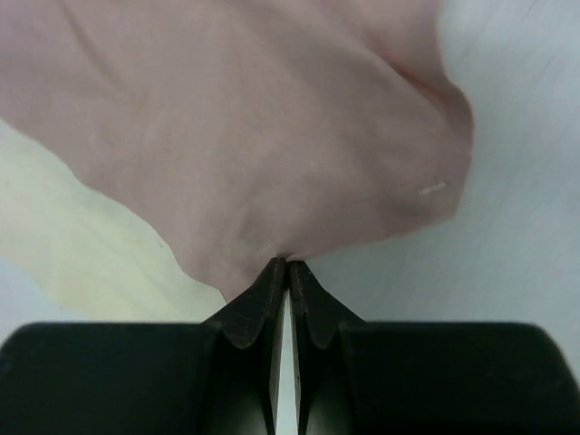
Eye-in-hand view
Estimate the distance between the camera and the pink cloth at column 265, row 129. Answer in centimetres. Tell me briefly.
Answer:
Roughly 12 centimetres from the viewpoint.
am I lined up on the pink cloth at column 265, row 129 to within 4 centimetres
Answer:
No.
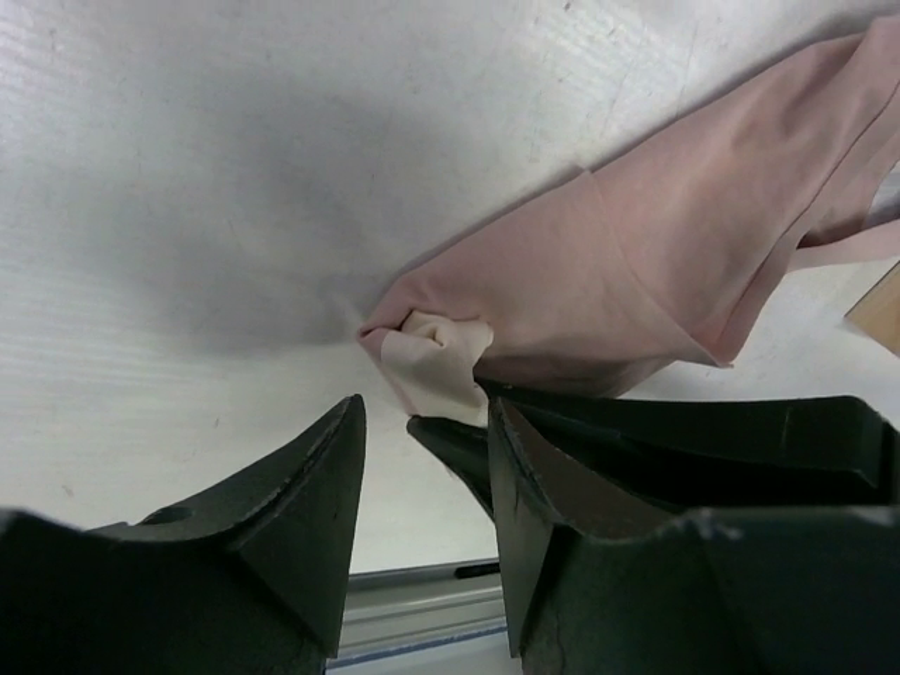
Estimate the distance between the camera and the pink cloth at column 648, row 263. Answer in centimetres. Tell me briefly.
Answer:
Roughly 18 centimetres from the viewpoint.
am I lined up on the pink cloth at column 648, row 263 to within 4 centimetres
Answer:
No.
